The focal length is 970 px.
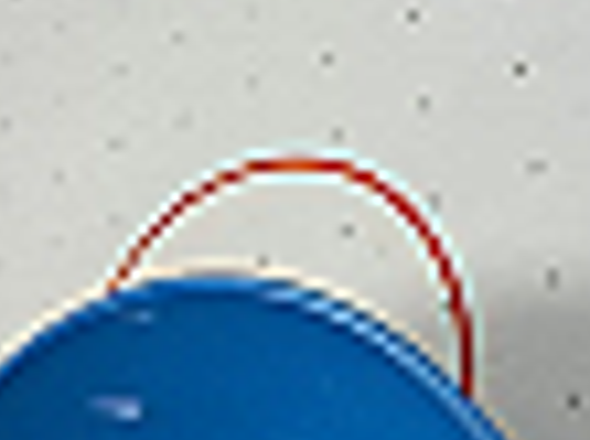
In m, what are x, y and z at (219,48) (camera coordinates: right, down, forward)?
(-0.020, -0.048, 0.284)

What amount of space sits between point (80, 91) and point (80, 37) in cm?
2.0

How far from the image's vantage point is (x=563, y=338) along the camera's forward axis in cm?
19.0

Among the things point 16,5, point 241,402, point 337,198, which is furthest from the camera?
point 16,5

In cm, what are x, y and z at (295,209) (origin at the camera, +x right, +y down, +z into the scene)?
(0.1, -0.3, 24.7)

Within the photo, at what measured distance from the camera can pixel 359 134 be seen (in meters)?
0.241

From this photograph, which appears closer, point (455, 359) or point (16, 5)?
point (455, 359)

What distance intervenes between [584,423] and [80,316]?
95 mm

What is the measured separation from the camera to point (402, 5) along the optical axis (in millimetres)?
245

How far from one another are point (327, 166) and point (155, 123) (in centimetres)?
6.9

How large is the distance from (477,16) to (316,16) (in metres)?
0.051

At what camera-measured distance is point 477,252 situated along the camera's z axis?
209 mm

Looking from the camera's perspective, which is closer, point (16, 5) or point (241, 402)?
point (241, 402)

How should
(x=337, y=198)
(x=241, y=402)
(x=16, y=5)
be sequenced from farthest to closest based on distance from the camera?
(x=16, y=5) > (x=337, y=198) > (x=241, y=402)

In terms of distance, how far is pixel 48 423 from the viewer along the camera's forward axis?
19.6cm

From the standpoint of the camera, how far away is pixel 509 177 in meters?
0.210

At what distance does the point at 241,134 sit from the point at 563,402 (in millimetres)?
121

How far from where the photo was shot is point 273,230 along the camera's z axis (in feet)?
0.819

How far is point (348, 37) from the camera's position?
25.4 cm

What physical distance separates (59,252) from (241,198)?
70mm

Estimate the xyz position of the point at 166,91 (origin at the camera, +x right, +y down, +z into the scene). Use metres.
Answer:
(-0.036, -0.037, 0.293)

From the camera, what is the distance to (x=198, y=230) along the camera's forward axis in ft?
0.874
